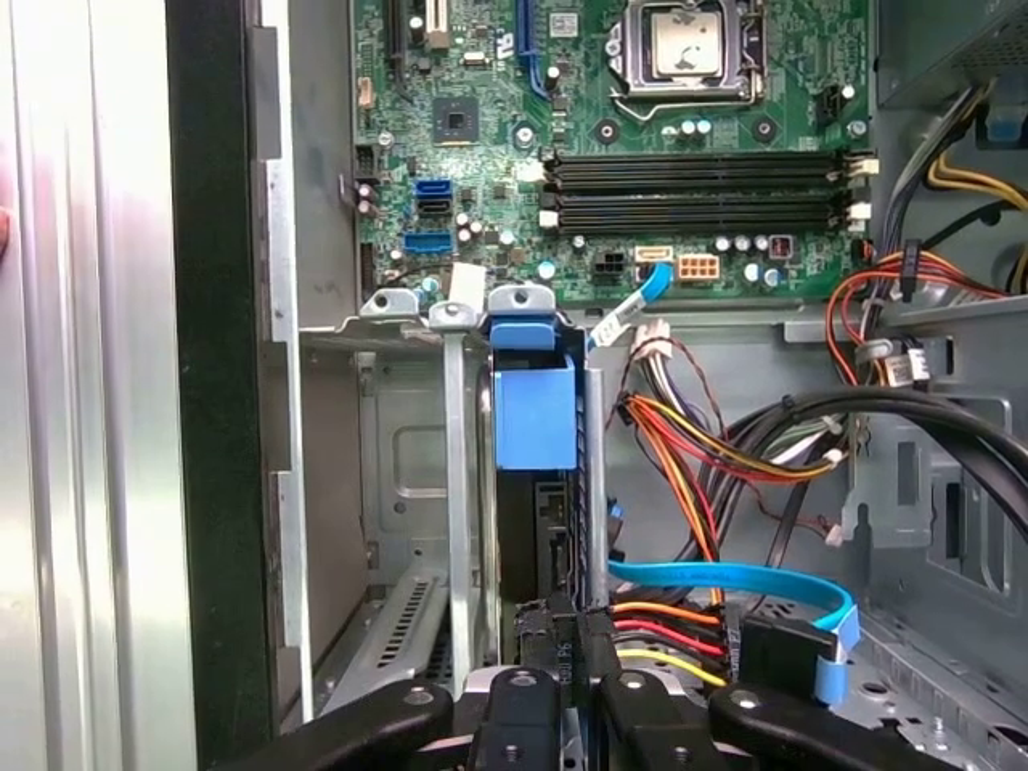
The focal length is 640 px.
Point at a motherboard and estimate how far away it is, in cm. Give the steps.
Position in the image: (569, 145)
Opposite edges: (357, 153), (868, 153)
Span in pixels = 868 − 357 = 511 px
Real span ≈ 24.3 cm
Depth = focal length × real span / span in pixels = 640 × 24.3 / 511 = 30.4 cm
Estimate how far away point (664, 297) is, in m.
0.314
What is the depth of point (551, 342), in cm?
16.6
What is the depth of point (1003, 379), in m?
0.228
